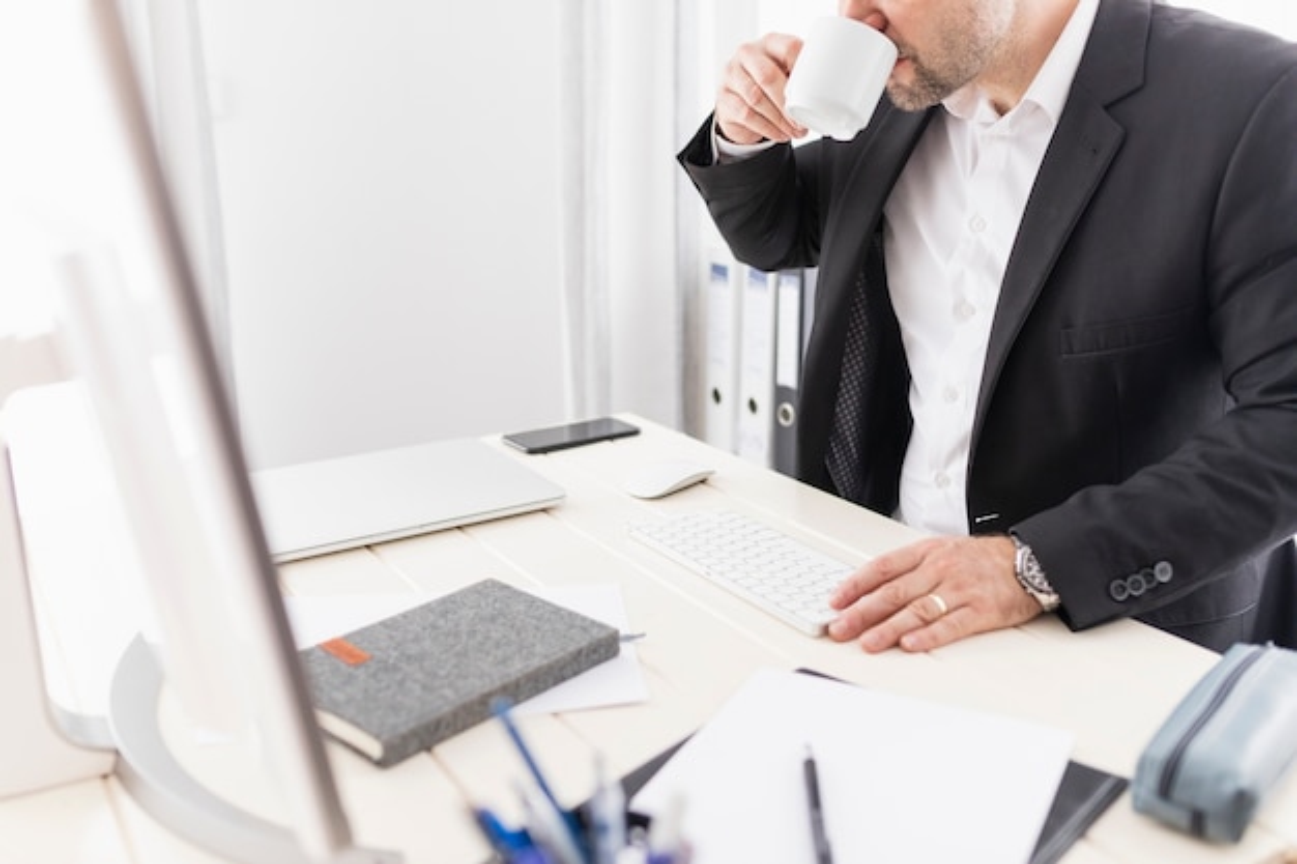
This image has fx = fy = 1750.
The distance from the silver laptop at (392, 496) to the black smartphone at (570, 436) is 0.26 m.
Between the binder on shelf at (788, 369) and the gray felt notebook, the object deeper in the scene is the binder on shelf.
The white coffee mug has a width of 0.07 m.
The picture puts the silver laptop at a depth of 1.43 m.
The maximum extent of the gray felt notebook is roughly 0.20 m.
Measured point to point, the white computer keyboard at (751, 564) and the white coffee mug at (840, 77) are 0.38 m apart.
